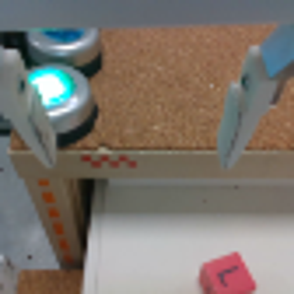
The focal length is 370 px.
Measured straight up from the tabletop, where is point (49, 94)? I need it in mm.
39 mm
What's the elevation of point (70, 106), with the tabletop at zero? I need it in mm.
34 mm
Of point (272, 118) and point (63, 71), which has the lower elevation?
Point (272, 118)
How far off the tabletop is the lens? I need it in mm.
244 mm
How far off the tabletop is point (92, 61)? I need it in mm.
18 mm
